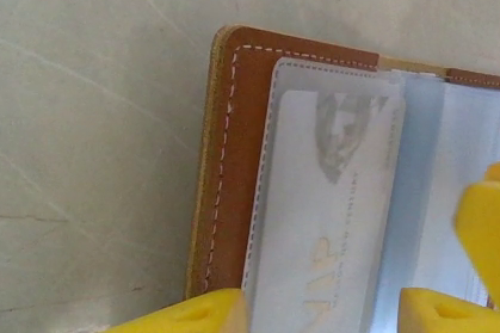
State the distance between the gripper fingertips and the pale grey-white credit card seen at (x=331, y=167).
3.4 cm.
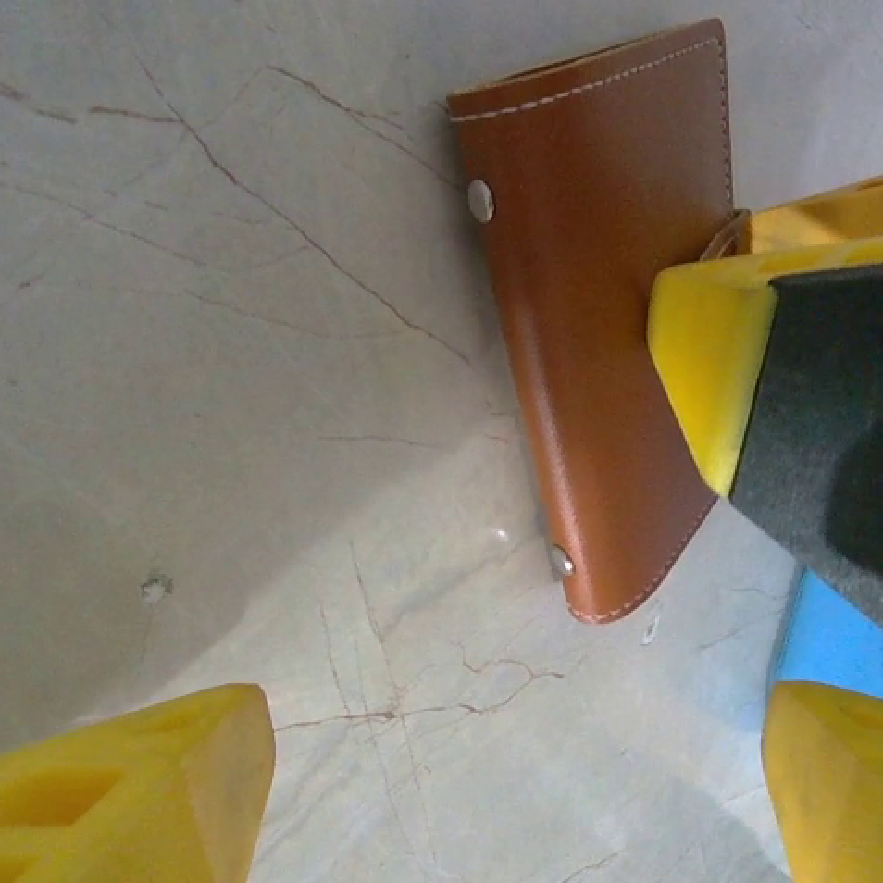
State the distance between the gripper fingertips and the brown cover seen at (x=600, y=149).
8.9 cm.
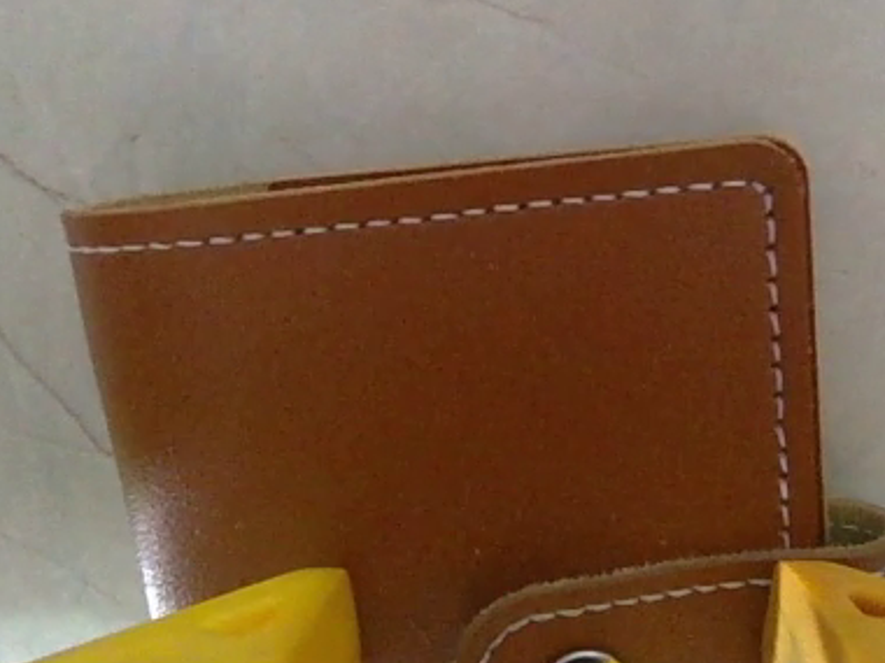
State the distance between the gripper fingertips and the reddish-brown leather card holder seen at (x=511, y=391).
2.4 cm.
